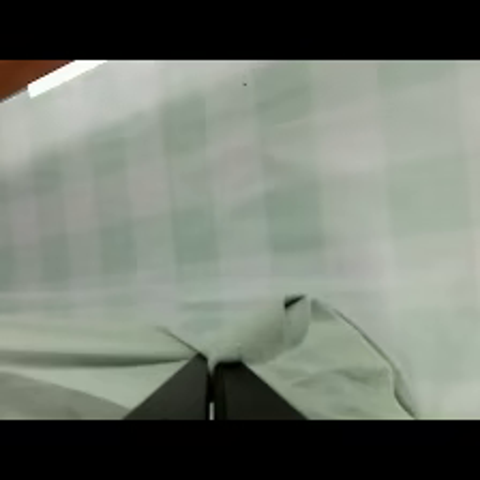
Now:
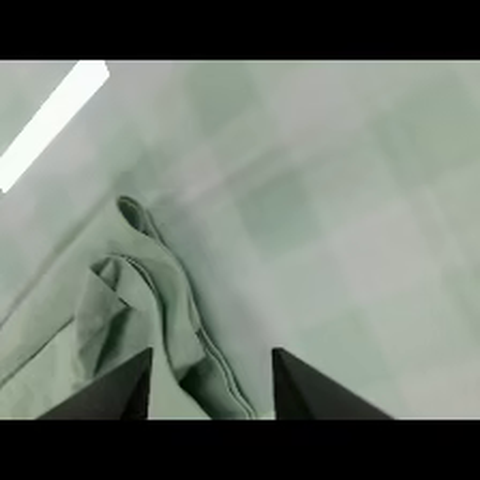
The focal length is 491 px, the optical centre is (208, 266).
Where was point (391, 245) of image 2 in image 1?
out of view
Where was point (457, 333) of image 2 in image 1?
out of view
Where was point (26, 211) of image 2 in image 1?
[223, 186]
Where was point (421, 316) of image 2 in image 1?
out of view
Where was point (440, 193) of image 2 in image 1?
out of view
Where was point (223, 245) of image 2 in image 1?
out of view
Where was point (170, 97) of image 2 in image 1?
out of view
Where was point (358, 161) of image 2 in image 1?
out of view
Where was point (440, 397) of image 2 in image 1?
out of view
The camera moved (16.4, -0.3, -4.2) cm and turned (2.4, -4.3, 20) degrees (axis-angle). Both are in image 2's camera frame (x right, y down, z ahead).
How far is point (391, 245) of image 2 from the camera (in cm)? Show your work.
Match in image 1: out of view, so can't triangulate
Depth ≈ 23.9 cm
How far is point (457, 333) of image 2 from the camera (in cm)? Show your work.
Match in image 1: out of view, so can't triangulate
Depth ≈ 22.9 cm
